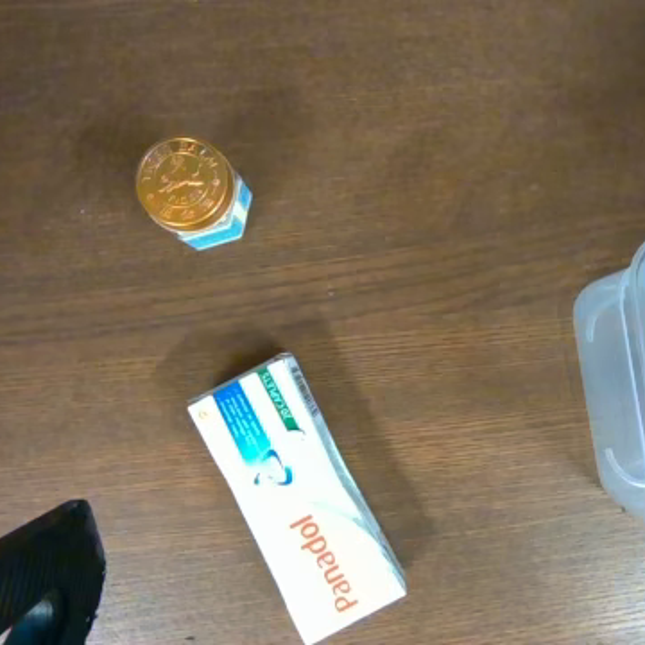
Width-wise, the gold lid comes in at 1.6 inches.
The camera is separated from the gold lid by 9.5 inches.
